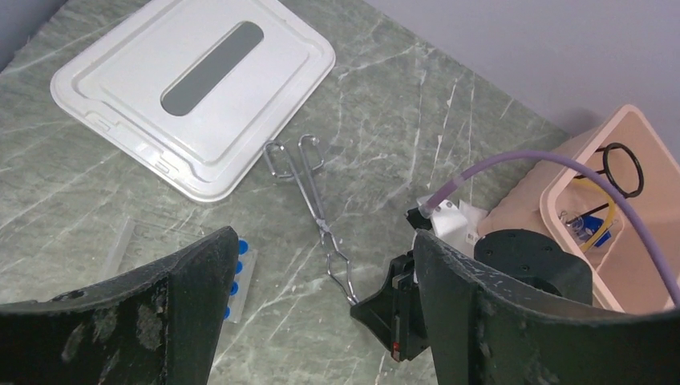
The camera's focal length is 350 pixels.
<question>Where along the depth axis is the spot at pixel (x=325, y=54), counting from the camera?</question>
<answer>489 mm.</answer>
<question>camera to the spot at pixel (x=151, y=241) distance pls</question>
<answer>361 mm.</answer>
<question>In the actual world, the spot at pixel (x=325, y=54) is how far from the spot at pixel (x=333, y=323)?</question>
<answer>361 mm.</answer>
